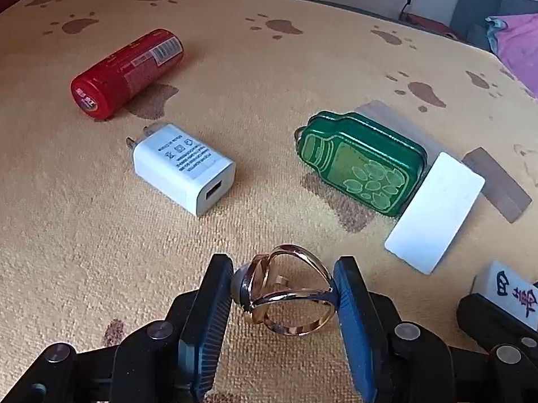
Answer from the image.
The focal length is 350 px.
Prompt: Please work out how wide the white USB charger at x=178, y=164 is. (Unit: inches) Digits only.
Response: 1.2

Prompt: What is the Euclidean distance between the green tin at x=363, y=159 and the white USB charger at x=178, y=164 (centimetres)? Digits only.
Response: 9.0

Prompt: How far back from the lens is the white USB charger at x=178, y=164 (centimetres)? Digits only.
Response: 15.6

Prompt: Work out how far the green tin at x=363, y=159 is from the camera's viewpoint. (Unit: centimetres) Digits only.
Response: 17.0

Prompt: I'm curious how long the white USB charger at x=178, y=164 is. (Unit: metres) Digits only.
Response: 0.049

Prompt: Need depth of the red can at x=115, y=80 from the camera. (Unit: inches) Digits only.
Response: 7.5

